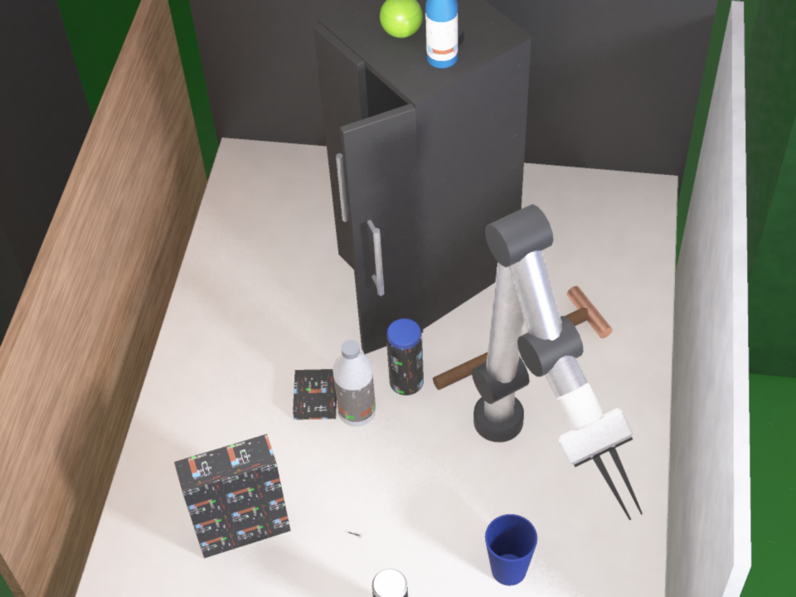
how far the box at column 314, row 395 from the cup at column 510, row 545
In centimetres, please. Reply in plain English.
Between the box at column 314, row 395 and the cup at column 510, row 545, the distance is 44 cm.
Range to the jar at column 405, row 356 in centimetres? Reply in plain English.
In this image, the depth of the jar at column 405, row 356 is roughly 222 cm.
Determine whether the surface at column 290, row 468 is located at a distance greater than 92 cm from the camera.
Yes
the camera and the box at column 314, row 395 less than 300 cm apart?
Yes
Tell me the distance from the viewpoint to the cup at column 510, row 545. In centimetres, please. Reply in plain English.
The cup at column 510, row 545 lies at roughly 211 cm from the camera.
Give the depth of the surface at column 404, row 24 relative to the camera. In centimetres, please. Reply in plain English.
The camera sees the surface at column 404, row 24 at a depth of 201 cm.
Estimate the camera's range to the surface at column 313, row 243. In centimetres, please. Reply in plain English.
The distance between the lens and the surface at column 313, row 243 is 254 cm.
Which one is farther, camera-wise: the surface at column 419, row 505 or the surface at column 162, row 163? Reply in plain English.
Out of the surface at column 419, row 505 and the surface at column 162, row 163, the one further from the camera is the surface at column 162, row 163.
